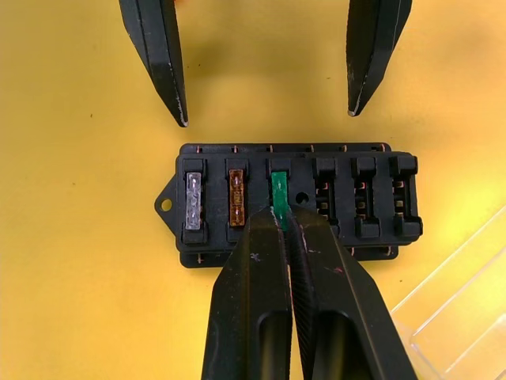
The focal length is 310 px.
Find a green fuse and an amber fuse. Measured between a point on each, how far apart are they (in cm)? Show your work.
Green fuse: at (278, 192), depth ≈ 11.0 cm
Amber fuse: at (237, 197), depth ≈ 11.1 cm
Gap across the image ≈ 1.5 cm
Depth gap = 11.1 − 11.0 = 0.1 cm
Distance = √(gap across the image² + depth gap²) = √(1.5² + 0.1²) = 1.5 cm
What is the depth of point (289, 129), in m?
0.15
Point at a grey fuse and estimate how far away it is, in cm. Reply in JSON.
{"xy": [194, 202], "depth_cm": 11.0}
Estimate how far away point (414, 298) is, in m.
0.14
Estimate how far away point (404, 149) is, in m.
0.15
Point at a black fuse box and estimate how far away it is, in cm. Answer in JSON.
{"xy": [371, 194], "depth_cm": 11.9}
